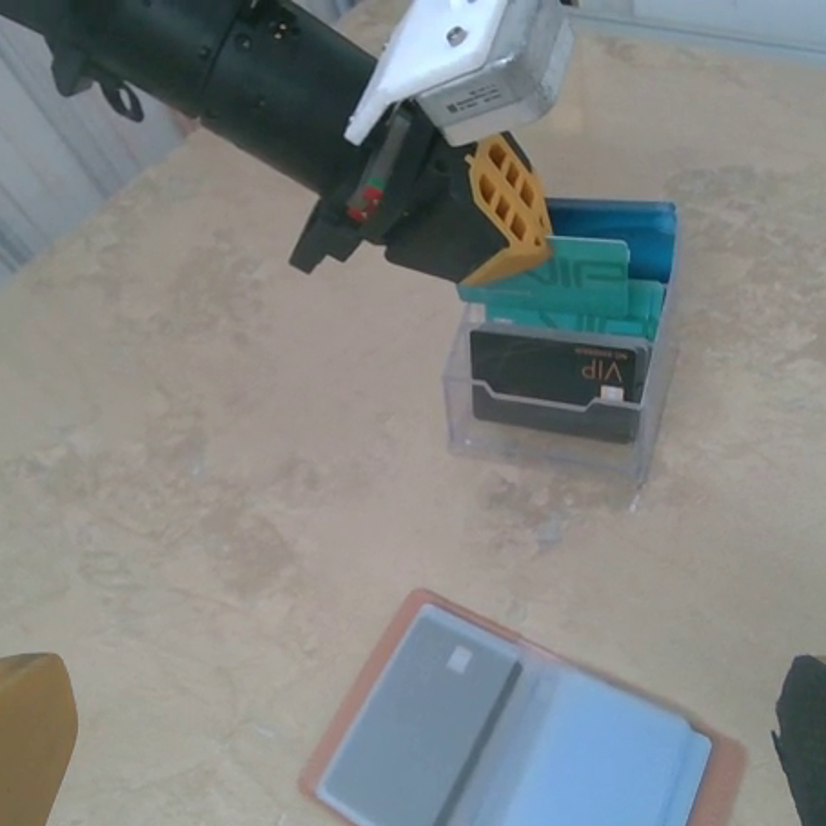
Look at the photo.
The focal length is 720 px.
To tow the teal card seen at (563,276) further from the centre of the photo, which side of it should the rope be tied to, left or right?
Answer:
right
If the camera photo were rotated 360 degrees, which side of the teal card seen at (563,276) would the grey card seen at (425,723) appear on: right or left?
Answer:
left
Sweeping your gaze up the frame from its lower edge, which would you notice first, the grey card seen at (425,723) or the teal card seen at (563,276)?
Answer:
the grey card
